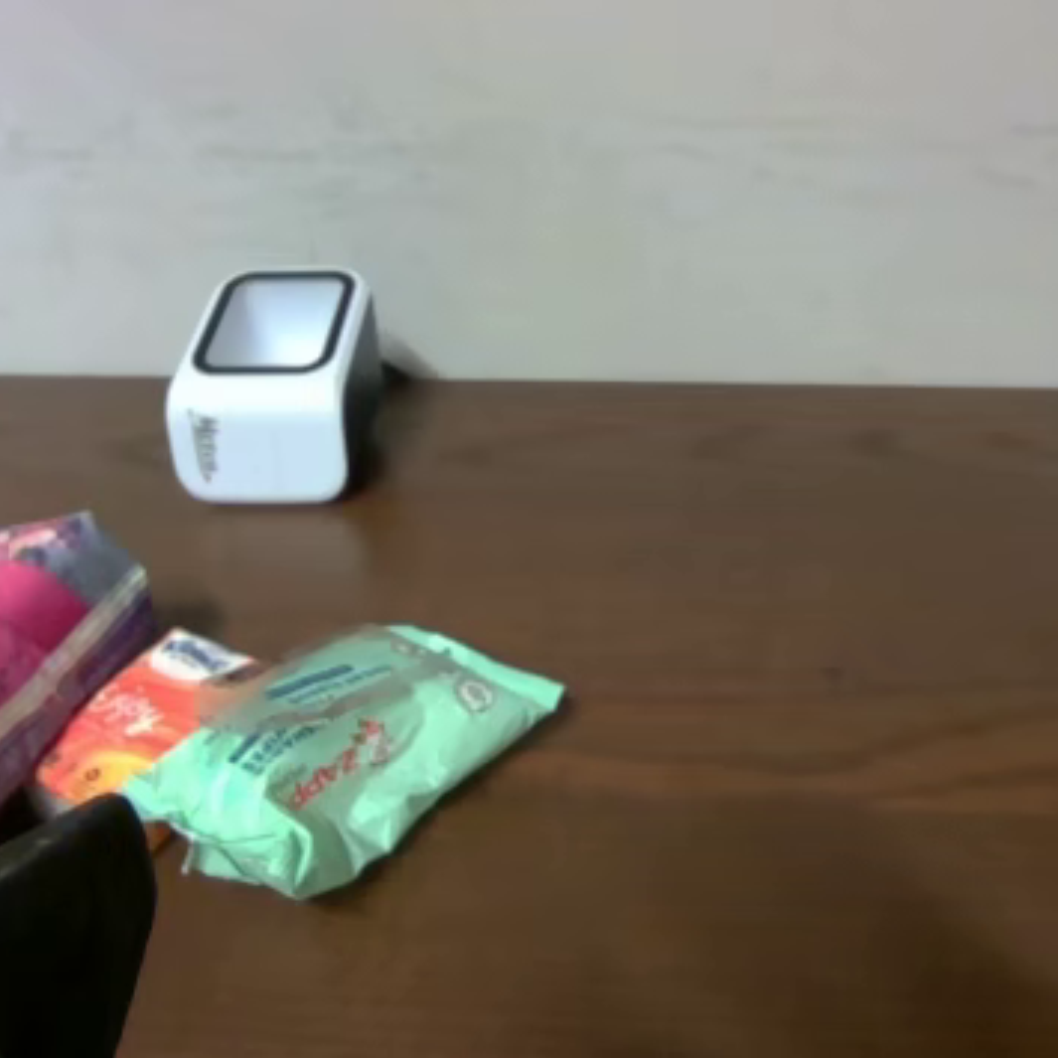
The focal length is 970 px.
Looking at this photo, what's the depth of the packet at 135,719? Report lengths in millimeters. About 315 mm.
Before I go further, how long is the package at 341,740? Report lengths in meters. About 0.111 m.
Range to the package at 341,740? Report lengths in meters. About 0.297 m.
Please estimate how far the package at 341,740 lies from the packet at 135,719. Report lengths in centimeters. About 7.5 cm.
